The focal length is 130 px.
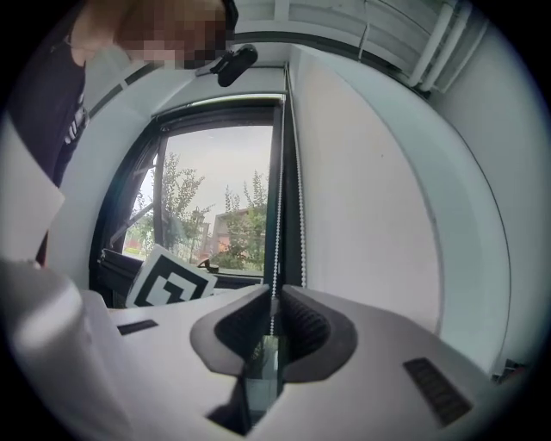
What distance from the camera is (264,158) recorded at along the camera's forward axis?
571 mm

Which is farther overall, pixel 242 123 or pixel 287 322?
pixel 242 123

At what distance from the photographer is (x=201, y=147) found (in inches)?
22.61

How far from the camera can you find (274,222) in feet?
1.01

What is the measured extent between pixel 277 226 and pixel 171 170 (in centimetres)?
69.3

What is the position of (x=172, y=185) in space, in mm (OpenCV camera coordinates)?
(-559, -186, 572)

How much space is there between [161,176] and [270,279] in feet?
2.59

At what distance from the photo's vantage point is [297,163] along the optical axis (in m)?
0.33

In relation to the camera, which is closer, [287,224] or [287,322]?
[287,322]

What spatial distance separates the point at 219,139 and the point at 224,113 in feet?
0.43

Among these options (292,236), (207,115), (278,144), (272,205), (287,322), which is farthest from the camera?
(207,115)

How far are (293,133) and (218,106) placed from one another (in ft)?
1.47

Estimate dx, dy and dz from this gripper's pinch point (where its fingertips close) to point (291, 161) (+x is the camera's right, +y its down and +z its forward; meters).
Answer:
(0.045, -0.211, 0.223)

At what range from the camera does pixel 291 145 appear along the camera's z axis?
1.149ft

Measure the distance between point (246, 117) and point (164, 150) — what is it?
1.693ft

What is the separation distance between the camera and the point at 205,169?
569 millimetres

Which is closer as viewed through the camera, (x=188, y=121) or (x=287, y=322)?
(x=287, y=322)

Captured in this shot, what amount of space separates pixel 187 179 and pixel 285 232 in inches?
23.70

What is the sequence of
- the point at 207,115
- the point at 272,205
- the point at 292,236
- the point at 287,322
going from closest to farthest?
the point at 287,322 < the point at 292,236 < the point at 272,205 < the point at 207,115

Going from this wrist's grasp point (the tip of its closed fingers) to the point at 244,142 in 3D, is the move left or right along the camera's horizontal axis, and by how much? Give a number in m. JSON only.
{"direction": "left", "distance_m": 0.153}

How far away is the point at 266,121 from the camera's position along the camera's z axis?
1.821ft

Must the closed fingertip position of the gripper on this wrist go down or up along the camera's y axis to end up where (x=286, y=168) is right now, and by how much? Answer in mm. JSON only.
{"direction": "up", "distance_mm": 192}

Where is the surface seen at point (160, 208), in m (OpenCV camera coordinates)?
(-0.635, -0.067, 0.565)

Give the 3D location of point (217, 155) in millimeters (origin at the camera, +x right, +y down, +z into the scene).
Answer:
(-297, -322, 572)

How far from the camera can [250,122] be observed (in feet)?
1.84

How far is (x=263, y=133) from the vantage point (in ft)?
1.91

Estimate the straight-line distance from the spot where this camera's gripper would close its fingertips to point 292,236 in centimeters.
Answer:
16.5
